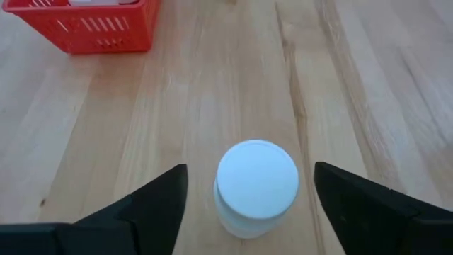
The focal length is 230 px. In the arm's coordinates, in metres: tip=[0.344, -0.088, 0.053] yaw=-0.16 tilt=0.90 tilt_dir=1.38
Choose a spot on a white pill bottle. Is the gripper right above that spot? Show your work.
White pill bottle: pixel (256, 185)
Where the gripper would land: (249, 169)
Gap right in the picture ≈ 0.002 m
Gap up in the picture ≈ -0.011 m
Picture right, in the arm's axes = (cos(yaw), sin(yaw)) = (cos(-0.16), sin(-0.16)) = (0.987, -0.159)
Picture up, in the arm's axes = (-sin(yaw), cos(yaw)) = (0.159, 0.987)
Move = gap right × picture right + gap up × picture up = 0.002 × (0.987, -0.159) + (-0.011) × (0.159, 0.987) = (0.000, -0.011) m
Goal = tip + move = (0.344, -0.088) + (0.000, -0.011) = (0.344, -0.099) m
Distance to move = √(0.000² + (-0.011)²) = 0.011 m
Lined up (within 0.02 m)? 0.011 < 0.02, so yes
